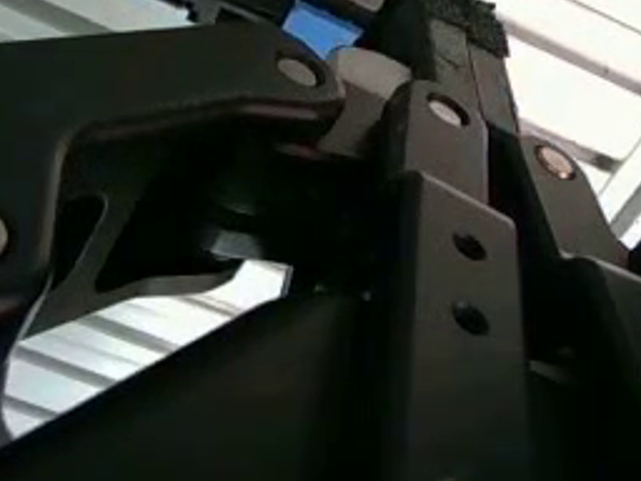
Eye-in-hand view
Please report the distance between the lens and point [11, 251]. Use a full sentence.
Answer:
The camera sees point [11, 251] at a depth of 7.5 centimeters.
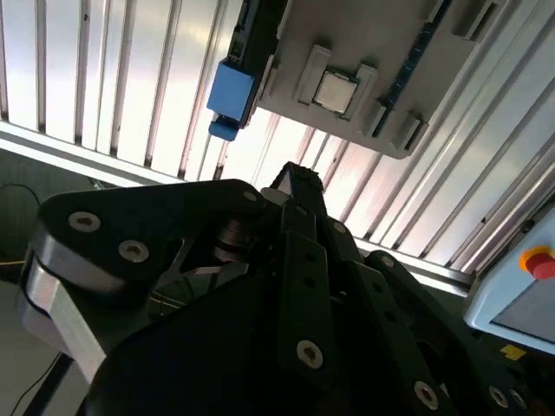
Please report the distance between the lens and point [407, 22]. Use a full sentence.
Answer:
The camera sees point [407, 22] at a depth of 30.0 centimeters.
